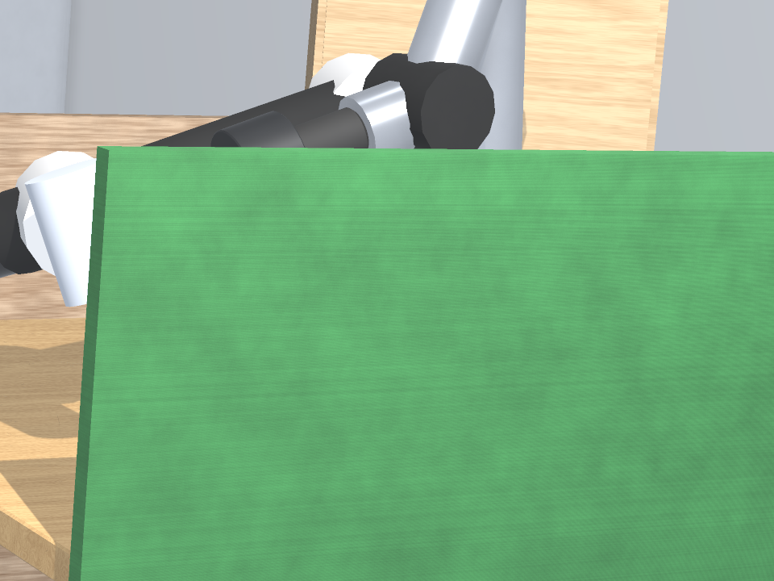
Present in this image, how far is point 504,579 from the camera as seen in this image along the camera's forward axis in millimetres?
2328

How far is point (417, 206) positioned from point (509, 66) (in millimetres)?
375

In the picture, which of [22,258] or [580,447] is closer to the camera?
[580,447]

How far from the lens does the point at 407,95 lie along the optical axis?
2472mm

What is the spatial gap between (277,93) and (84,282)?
15.630 feet

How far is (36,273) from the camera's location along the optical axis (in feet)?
11.197

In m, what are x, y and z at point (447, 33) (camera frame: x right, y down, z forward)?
(0.051, -0.216, 2.498)

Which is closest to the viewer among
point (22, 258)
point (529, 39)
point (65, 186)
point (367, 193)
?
point (367, 193)

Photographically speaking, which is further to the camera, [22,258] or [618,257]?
[22,258]

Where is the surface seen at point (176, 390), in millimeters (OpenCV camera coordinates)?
(-153, 73, 2147)

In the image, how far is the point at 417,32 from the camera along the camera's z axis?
2.518 metres

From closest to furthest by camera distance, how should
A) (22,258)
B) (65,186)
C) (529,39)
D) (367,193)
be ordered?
(367,193), (65,186), (22,258), (529,39)

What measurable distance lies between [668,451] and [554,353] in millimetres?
147

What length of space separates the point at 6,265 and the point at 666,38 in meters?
4.088

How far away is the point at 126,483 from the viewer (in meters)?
2.141

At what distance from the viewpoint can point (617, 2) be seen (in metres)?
2.949

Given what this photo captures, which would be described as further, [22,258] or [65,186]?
[22,258]

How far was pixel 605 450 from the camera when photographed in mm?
2354

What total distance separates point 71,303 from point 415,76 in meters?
0.352

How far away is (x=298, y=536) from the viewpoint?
222.4 cm

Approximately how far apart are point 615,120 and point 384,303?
2.632ft

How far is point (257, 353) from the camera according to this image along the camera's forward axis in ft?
7.138

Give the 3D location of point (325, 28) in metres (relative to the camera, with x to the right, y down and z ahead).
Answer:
(-0.061, -0.259, 2.939)
